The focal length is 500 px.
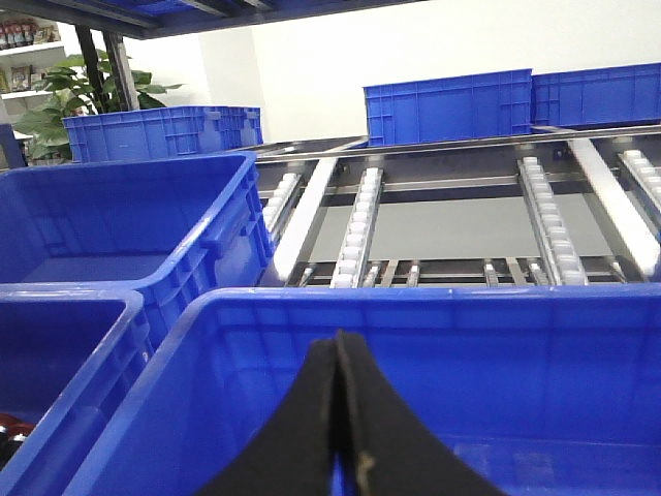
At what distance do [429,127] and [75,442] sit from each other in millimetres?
1081

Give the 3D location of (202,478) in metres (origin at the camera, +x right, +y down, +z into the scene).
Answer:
(-0.103, 0.189, 0.399)

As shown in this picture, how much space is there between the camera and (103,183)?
29.78 inches

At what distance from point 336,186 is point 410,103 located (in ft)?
1.246

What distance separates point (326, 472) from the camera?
0.067 meters

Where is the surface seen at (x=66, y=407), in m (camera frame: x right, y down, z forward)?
(-0.173, 0.110, 0.331)

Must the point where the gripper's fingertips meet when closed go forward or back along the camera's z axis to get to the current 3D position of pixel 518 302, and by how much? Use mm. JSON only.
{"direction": "forward", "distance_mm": 246}

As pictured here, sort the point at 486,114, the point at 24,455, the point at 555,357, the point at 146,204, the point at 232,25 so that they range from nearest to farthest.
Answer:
the point at 24,455, the point at 555,357, the point at 146,204, the point at 486,114, the point at 232,25

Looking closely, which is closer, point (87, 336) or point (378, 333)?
point (378, 333)

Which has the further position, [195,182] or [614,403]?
[195,182]

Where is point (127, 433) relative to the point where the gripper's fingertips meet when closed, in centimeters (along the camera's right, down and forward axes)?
(-12.8, 8.8, 19.5)

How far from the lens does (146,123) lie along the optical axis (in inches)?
59.12

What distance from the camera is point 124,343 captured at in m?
0.396

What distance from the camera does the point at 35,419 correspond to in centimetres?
51.8

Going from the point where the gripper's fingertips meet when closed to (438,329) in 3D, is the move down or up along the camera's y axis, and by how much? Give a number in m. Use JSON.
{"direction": "down", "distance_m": 0.038}

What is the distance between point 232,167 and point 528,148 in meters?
0.540

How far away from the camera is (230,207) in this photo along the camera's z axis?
597 millimetres

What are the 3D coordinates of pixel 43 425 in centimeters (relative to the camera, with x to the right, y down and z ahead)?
(-18.1, 11.7, 31.9)

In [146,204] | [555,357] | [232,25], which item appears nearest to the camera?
[555,357]

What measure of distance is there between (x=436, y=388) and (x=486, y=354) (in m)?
0.055

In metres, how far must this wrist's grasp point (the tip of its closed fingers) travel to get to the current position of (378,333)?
0.289

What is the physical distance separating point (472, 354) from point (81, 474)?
10.83 inches

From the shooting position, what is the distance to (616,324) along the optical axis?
35.9cm

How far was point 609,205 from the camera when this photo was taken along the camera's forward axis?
68.7 cm

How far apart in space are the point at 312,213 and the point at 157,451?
514 mm

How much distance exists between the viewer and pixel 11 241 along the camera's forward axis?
2.620 feet

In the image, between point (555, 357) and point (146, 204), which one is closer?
point (555, 357)
